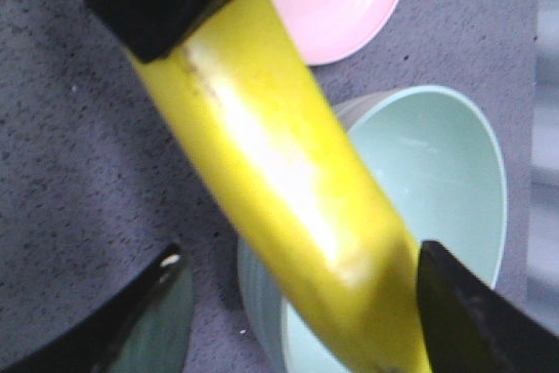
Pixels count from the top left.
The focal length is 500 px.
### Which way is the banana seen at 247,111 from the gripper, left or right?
For the banana seen at 247,111, it's left.

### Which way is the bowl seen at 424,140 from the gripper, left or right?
For the bowl seen at 424,140, it's right.

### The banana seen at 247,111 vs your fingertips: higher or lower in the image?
In the image, the banana seen at 247,111 appears higher than the fingertips.

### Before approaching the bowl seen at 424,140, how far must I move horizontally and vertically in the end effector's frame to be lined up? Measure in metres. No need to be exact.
It's 0.08m right and 0.05m down in the gripper's frame.

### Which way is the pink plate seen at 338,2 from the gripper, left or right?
For the pink plate seen at 338,2, it's right.

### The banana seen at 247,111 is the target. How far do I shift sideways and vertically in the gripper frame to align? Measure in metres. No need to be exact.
Shift 0.02m left and 0.04m up.

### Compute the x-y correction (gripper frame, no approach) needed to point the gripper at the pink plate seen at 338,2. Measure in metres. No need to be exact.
Shift 0.02m right and 0.04m up.

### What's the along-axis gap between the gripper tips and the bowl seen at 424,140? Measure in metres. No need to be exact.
0.22m or so.

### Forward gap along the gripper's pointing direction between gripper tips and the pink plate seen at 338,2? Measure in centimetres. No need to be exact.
About 25cm, forward only.

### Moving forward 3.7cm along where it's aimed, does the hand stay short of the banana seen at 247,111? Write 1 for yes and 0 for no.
0

